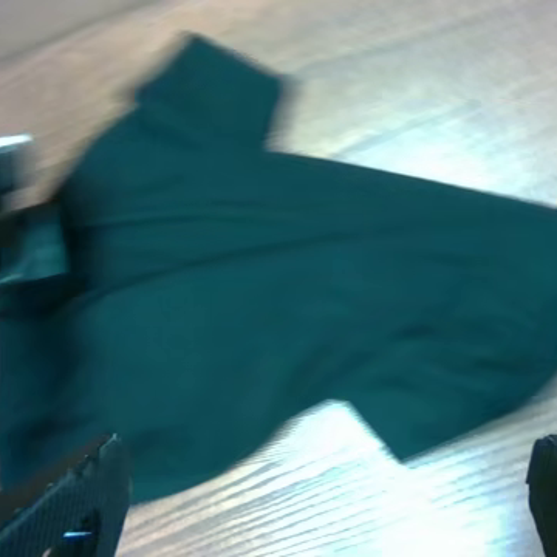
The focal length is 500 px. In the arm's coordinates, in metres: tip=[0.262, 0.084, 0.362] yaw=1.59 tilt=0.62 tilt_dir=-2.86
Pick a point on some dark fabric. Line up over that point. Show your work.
Dark fabric: pixel (296, 280)
Spot straight below the gripper: (406, 381)
Gap right in the picture ~ -0.105 m
Gap up in the picture ~ 0.096 m
Picture right, in the arm's axes = (cos(yaw), sin(yaw)) = (cos(1.59), sin(1.59)) = (-0.019, 1.000)
Picture up, in the arm's axes = (-sin(yaw), cos(yaw)) = (-1.000, -0.019)
Move = gap right * picture right + gap up * picture up = -0.105 * (-0.019, 1.000) + 0.096 * (-1.000, -0.019) = (-0.094, -0.107) m
Goal = tip + move = (0.262, 0.084) + (-0.094, -0.107) = (0.168, -0.023) m
Distance to move = sqrt((-0.094)**2 + (-0.107)**2) = 0.142 m
Lined up already (within 0.02 m)? 0.142 >= 0.02, so no
